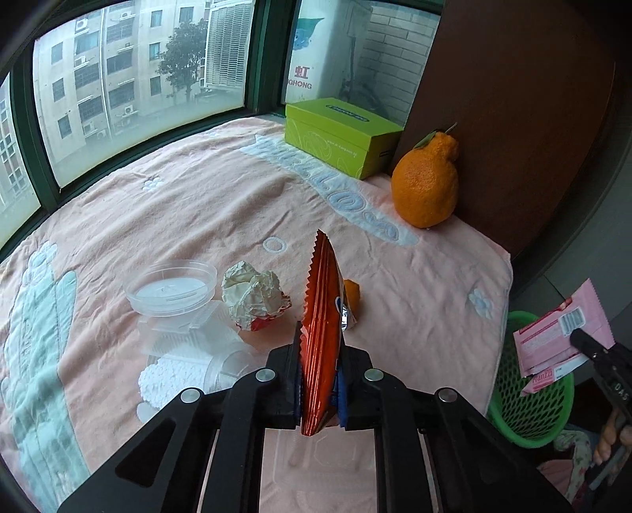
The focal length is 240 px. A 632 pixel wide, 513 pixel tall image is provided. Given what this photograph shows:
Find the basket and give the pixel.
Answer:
[532, 417]

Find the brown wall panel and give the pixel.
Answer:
(514, 117)

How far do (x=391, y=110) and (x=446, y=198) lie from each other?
878 millimetres

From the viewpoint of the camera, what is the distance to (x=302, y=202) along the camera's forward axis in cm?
34.3

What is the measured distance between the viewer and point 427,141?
29.0cm

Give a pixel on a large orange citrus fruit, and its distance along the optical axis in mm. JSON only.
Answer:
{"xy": [427, 185], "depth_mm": 289}

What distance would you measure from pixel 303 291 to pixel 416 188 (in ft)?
0.677

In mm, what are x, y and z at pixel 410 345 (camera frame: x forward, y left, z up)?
(226, -98, -78)

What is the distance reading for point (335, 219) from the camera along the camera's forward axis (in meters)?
0.328

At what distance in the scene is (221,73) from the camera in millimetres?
449

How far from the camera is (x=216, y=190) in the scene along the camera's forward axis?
0.336 metres

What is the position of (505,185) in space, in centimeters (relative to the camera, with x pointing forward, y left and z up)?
(29.0, -31.0, 13.6)

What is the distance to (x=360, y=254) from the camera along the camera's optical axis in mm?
294

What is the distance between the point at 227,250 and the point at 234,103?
1.815 ft

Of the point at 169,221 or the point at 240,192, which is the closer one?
the point at 169,221

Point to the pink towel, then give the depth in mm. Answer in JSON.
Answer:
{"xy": [221, 204], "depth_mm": 316}

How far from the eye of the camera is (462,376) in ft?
0.679

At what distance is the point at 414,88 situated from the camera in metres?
0.768

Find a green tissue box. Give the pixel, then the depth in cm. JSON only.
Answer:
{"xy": [340, 133], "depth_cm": 36.6}

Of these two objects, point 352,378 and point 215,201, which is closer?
point 352,378

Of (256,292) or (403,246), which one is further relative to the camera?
(403,246)

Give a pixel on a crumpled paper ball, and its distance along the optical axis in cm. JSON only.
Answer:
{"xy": [255, 296], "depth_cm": 17.5}

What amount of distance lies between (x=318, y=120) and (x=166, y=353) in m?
0.419
